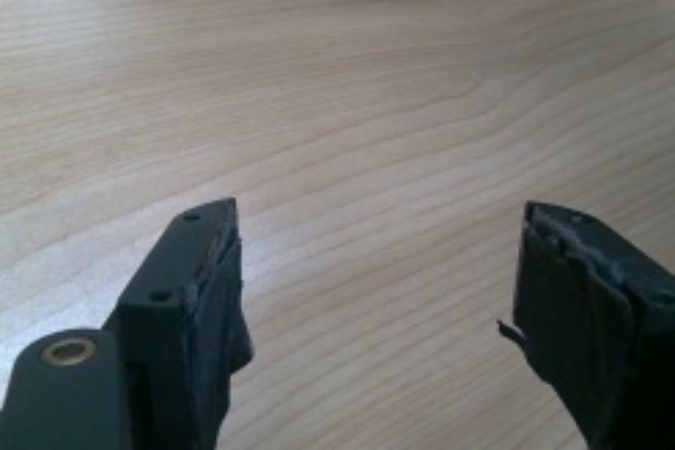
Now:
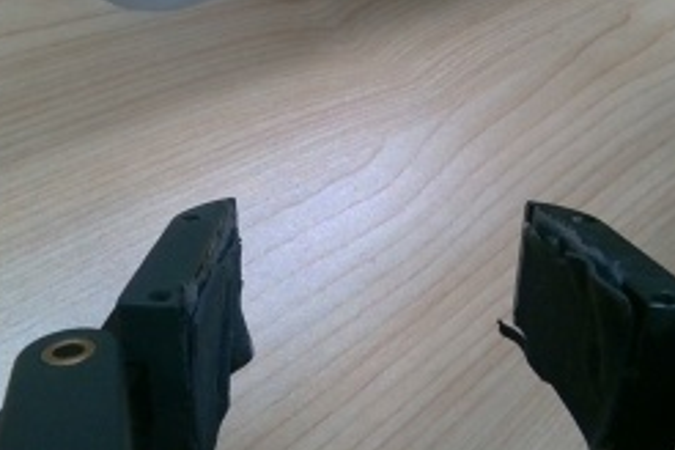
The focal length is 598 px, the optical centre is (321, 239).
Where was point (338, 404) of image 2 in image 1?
[430, 263]
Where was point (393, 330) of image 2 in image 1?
[478, 220]
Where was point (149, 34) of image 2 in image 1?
out of view
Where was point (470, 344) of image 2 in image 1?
hidden
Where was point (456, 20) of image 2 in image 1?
[550, 1]
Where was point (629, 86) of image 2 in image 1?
out of view
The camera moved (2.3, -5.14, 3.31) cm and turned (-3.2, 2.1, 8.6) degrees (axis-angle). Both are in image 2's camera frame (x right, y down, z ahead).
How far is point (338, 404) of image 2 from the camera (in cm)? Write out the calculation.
Match in image 1: (430, 263)
Lens distortion: small
With the camera's turn undone = (430, 263) rotated by (3.2, -2.1, -8.6) degrees = (407, 215)
Disparity in y = 215 - 404 = -189 px
Pixels from centre = 215 - 239 = -24 px
Depth = (focal length * move down - pixels from centre * move ahead) / disparity = (598 * (-5.14) - (-24) * 3.31) / (-189) = (-3073.72 - (-79.44)) / (-189) = -2994.28 / (-189) = 15.8 cm
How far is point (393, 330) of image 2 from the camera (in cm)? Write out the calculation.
Match in image 1: (478, 220)
Lens distortion: small
With the camera's turn undone = (478, 220) rotated by (3.2, -2.1, -8.6) degrees = (448, 165)
Disparity in y = 165 - 330 = -165 px
Pixels from centre = 165 - 239 = -74 px
Depth = (focal length * move down - pixels from centre * move ahead) / disparity = (598 * (-5.14) - (-74) * 3.31) / (-165) = (-3073.72 - (-244.94)) / (-165) = -2828.78 / (-165) = 17.1 cm
